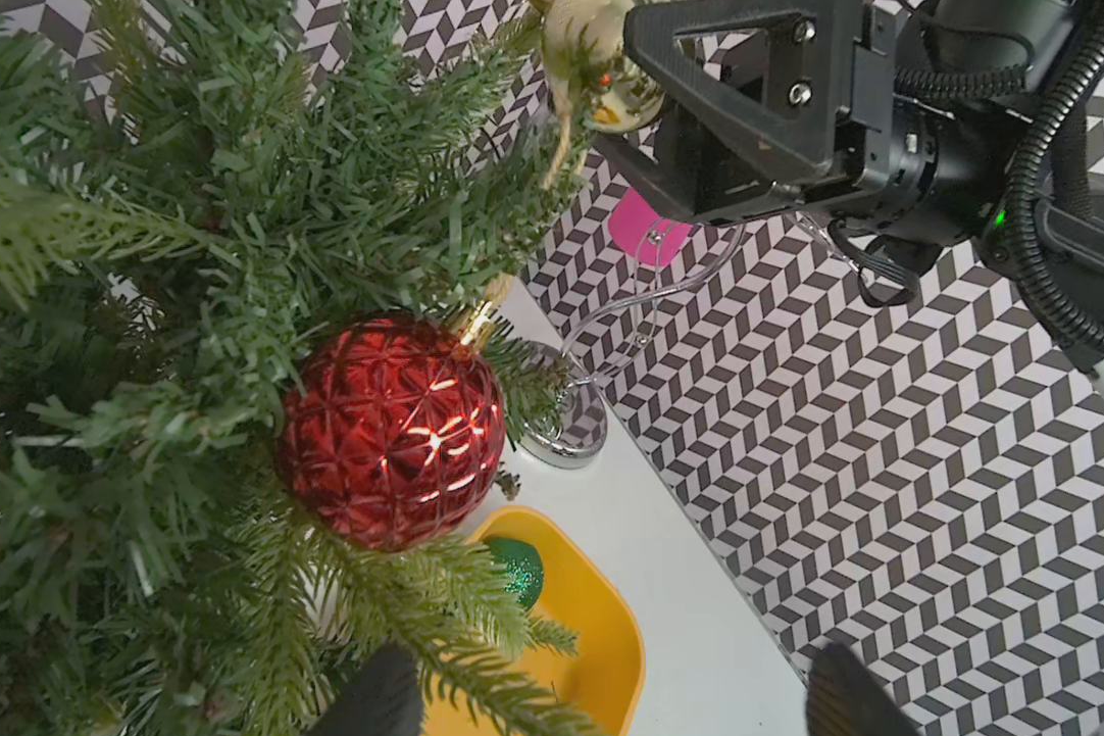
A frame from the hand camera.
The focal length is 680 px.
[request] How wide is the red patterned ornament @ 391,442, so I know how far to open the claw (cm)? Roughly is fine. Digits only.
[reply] 5
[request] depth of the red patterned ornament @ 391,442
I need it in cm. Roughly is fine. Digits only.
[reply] 15
